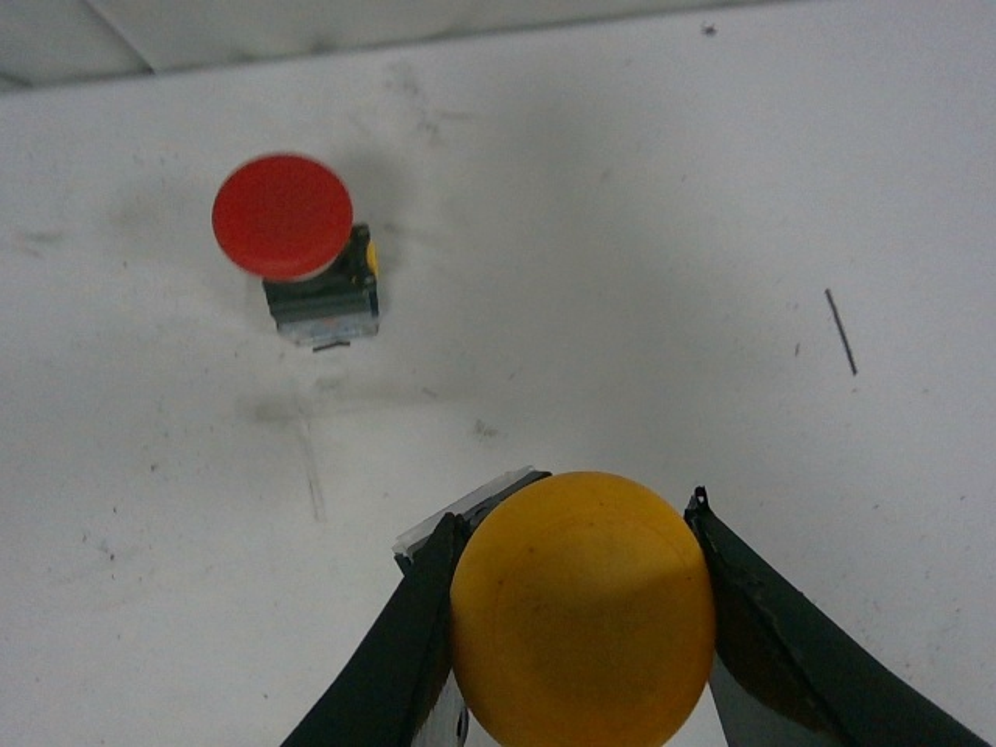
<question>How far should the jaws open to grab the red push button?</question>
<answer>38 millimeters</answer>
